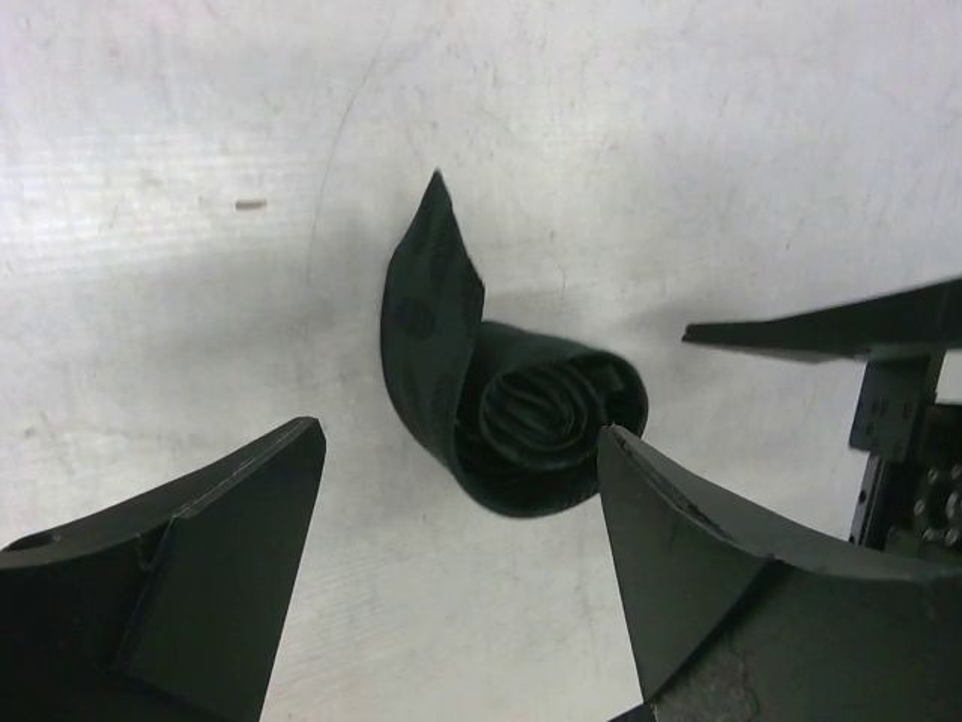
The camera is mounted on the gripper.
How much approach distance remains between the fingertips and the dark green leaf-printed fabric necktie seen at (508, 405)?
Roughly 0.08 m.
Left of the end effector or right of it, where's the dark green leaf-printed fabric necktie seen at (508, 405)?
Right.
